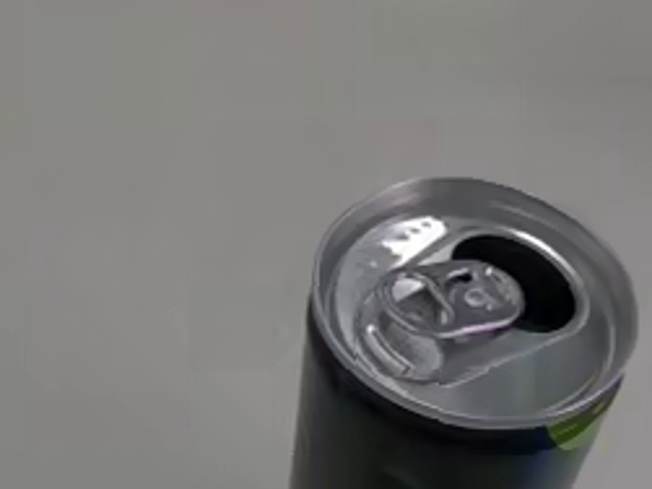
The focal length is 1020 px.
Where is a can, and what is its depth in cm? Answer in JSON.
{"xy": [453, 375], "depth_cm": 15.0}
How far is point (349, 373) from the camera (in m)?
0.15
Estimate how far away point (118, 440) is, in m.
0.25
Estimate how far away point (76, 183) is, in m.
0.31
